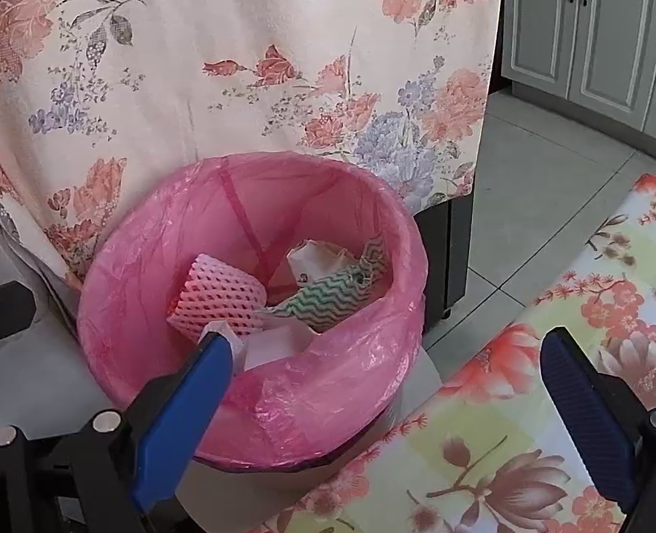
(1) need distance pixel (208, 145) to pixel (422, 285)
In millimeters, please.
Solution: Somewhere around 285 millimeters.
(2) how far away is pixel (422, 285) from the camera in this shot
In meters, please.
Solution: Its depth is about 0.224 meters.
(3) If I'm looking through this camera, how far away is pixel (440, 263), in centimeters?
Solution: I'd say 82.3 centimeters.
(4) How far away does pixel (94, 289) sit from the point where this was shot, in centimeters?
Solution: Pixel (94, 289) sits about 26.4 centimeters away.
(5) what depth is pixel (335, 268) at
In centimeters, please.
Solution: About 34.8 centimeters from the camera.
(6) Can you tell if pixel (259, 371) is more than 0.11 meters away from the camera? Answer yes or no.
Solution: yes
